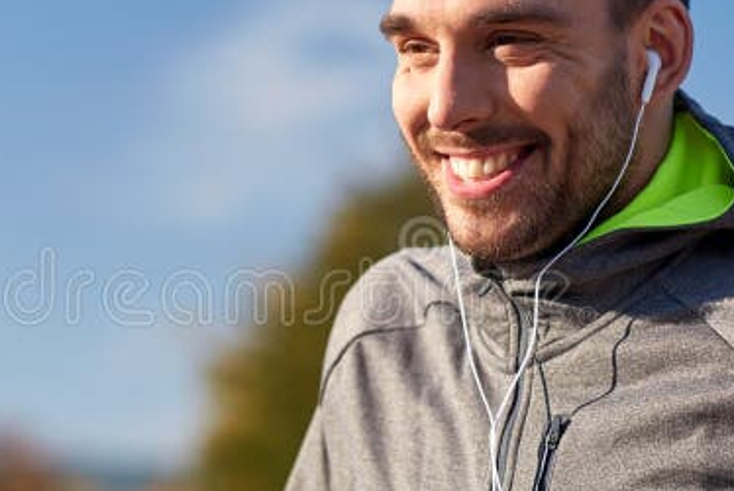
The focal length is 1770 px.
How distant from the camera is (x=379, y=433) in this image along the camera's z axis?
2.43 meters

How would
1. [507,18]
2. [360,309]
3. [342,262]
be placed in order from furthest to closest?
[342,262], [360,309], [507,18]

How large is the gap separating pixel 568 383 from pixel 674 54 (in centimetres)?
43

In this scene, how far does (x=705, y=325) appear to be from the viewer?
84.7 inches

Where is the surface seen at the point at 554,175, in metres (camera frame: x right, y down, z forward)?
(0.23, -0.08, 2.17)

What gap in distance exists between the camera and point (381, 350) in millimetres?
2483

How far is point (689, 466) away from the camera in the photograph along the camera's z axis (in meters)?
2.10

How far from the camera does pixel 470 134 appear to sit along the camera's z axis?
2.17m

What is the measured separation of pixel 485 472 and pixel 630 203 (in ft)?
1.26

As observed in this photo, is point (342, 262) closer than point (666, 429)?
No

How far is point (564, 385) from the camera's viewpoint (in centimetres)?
222

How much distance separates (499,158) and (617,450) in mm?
383

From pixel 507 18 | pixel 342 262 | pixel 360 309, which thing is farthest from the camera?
pixel 342 262

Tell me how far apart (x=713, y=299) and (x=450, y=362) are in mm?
389

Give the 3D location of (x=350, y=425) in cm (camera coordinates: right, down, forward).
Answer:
(-2, 25, 247)

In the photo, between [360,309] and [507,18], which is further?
[360,309]

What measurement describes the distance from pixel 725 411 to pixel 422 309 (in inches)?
20.5

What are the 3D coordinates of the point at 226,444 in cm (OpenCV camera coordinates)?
(-172, 244, 2164)

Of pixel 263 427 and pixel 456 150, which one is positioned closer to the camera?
pixel 456 150

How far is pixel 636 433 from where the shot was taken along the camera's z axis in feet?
7.03

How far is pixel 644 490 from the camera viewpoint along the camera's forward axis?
2120 millimetres

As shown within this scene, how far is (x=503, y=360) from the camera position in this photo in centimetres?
231

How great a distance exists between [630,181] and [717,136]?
0.14 metres
